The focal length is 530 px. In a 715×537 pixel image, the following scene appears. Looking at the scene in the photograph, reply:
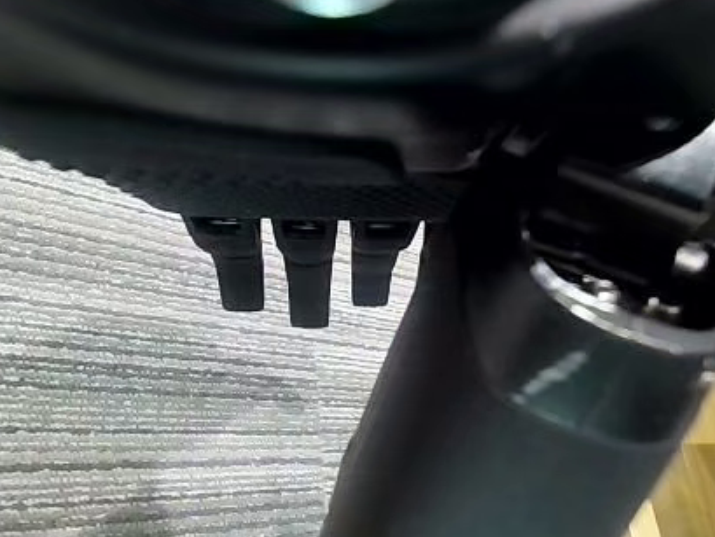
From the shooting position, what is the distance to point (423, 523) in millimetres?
62

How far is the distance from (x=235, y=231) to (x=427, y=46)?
0.076m

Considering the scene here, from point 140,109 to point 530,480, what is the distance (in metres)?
0.057

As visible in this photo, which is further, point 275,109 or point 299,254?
point 299,254

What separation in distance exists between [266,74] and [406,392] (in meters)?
0.039

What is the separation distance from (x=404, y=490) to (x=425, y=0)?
5.3 cm

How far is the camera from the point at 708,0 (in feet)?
0.156

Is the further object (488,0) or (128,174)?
(128,174)

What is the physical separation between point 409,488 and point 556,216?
0.038 metres

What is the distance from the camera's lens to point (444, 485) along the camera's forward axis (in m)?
0.060

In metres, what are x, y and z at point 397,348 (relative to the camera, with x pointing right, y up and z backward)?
(0.005, -0.011, -0.070)

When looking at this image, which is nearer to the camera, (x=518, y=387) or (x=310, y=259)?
(x=518, y=387)

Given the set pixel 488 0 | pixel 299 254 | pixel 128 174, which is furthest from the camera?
pixel 299 254

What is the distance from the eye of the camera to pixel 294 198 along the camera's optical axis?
0.077m

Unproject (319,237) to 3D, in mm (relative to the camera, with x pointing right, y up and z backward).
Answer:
(-9, 7, -126)

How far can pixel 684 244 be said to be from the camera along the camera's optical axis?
0.211 ft

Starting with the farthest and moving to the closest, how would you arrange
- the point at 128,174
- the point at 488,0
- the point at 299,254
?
the point at 299,254, the point at 128,174, the point at 488,0

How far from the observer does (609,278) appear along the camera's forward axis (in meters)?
0.062

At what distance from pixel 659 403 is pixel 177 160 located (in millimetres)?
60

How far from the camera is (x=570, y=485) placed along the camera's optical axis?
5.5 cm

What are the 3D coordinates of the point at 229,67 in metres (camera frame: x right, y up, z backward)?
(-0.012, 0.019, -0.052)

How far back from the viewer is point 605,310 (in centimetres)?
5.3

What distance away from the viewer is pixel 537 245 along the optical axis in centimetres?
6.3
